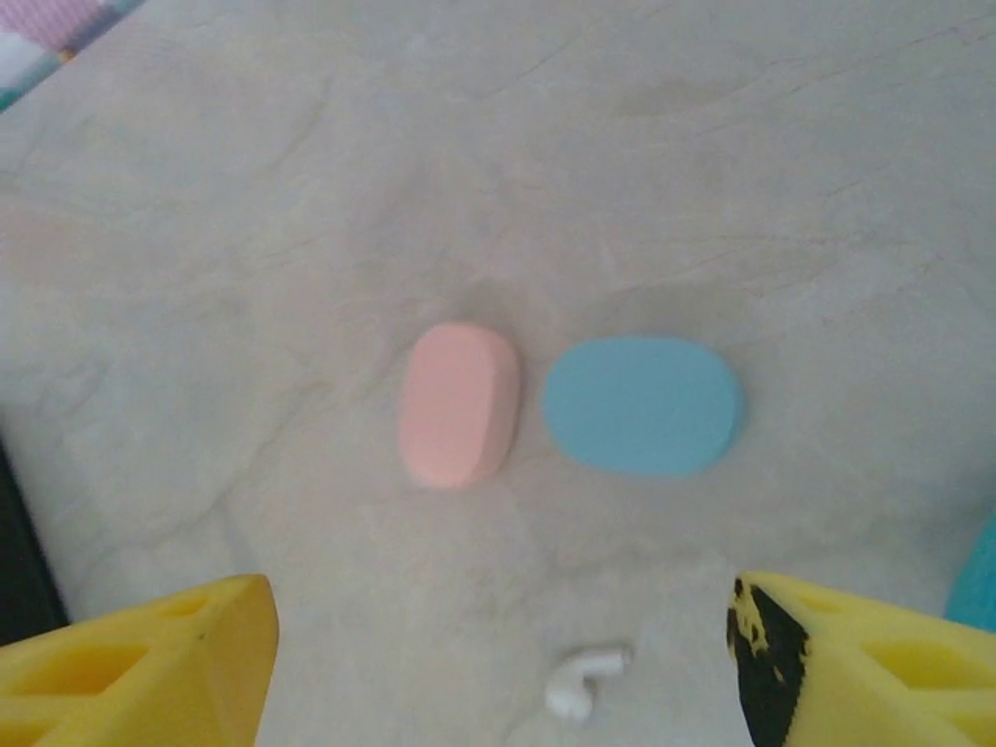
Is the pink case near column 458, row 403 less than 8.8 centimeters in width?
Yes.
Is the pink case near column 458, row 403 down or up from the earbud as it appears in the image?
up
